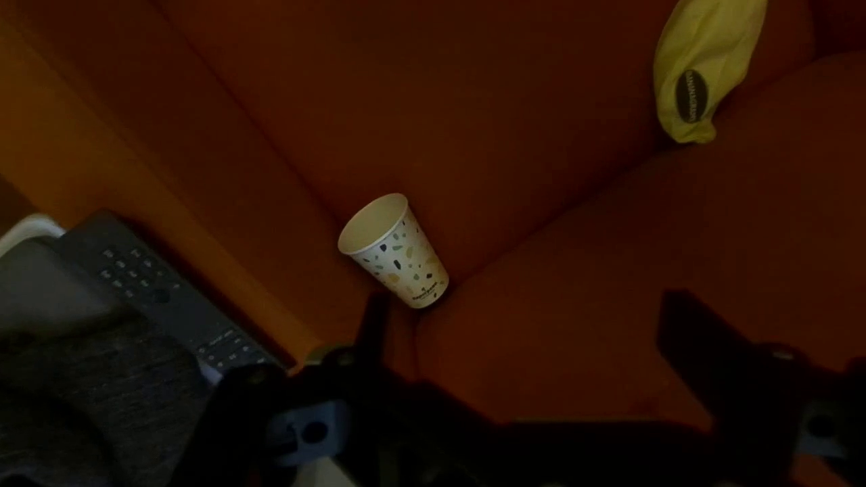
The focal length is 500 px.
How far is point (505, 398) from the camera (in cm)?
46.2
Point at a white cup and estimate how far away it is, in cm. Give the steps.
Pixel: (406, 260)
Edges: (357, 211), (448, 284)
Size in the image = √((448 − 357)² + (284 − 211)²) = 117 px
True size ≈ 13.0 cm
Depth = focal length × true size / size in the image = 500 × 13.0 / 117 = 55.6 cm
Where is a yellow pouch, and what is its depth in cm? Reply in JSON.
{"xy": [717, 44], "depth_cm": 47.7}
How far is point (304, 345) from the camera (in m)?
0.406
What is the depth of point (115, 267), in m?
0.325
